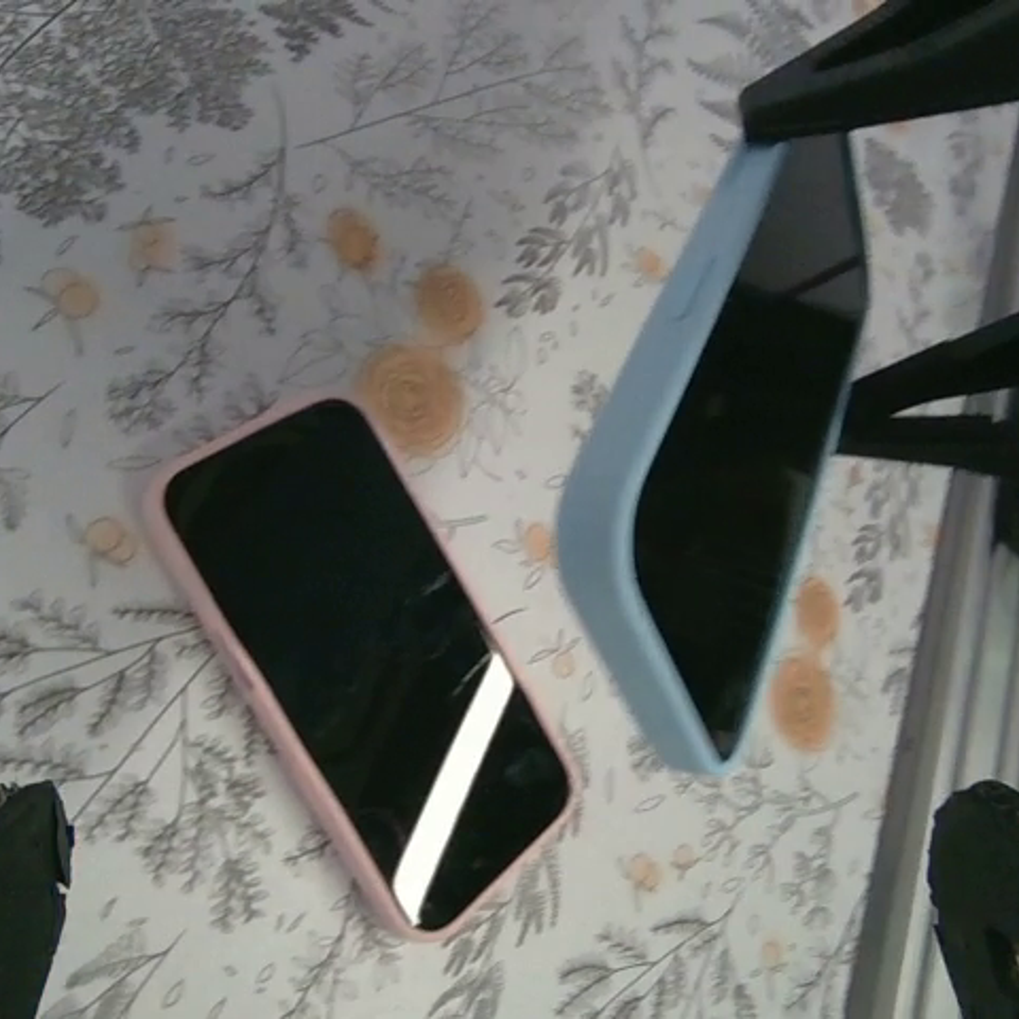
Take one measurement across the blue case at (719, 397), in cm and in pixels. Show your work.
True span ~ 11.2 cm
Endpoints: (628, 708), (793, 146)
Span in the image = sqrt((793 - 628)**2 + (708 - 146)**2) = 586 px
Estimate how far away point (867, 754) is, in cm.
38.5
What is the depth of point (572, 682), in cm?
31.2
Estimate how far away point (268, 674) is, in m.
0.244
